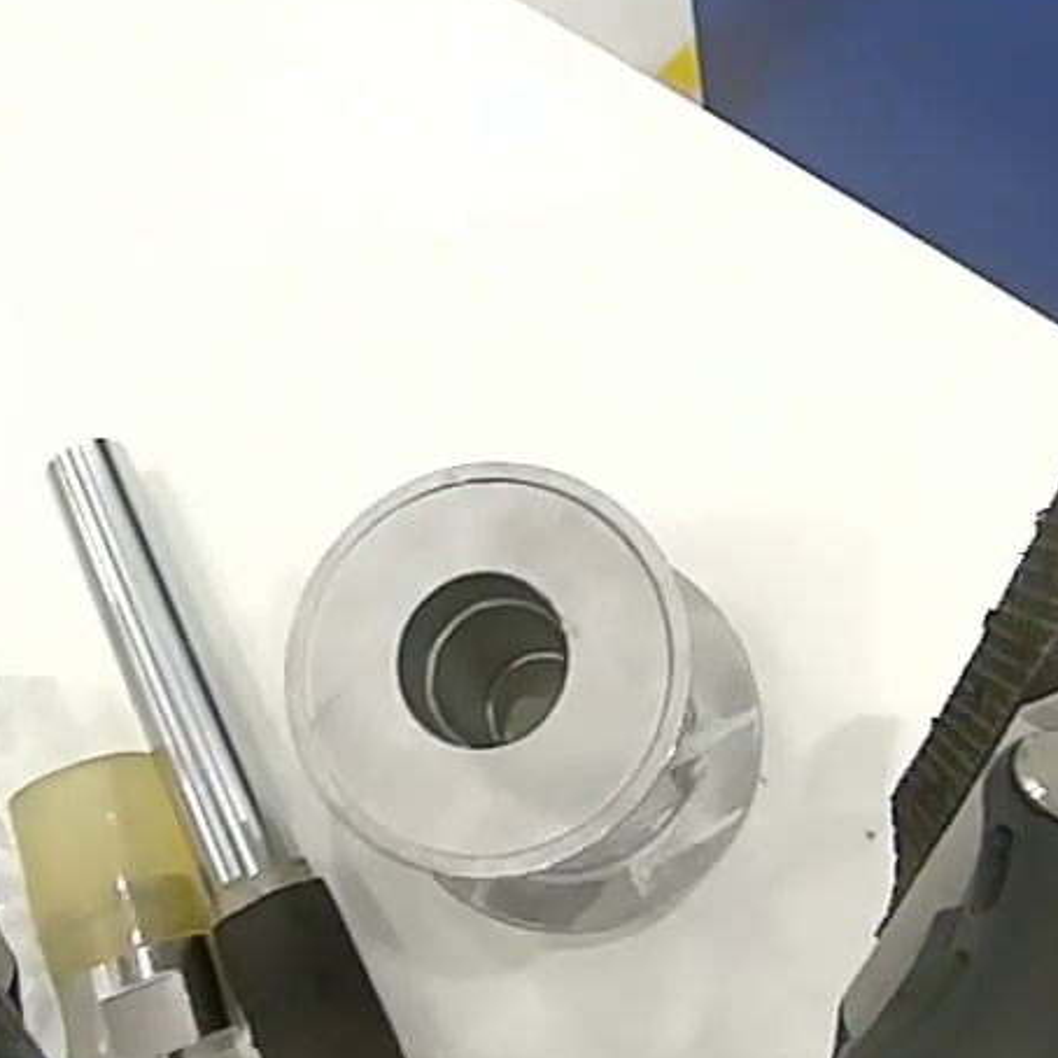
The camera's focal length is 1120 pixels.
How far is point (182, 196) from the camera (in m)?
0.239
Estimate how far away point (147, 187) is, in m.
0.243
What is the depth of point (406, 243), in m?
0.219
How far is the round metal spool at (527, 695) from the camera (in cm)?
11.5
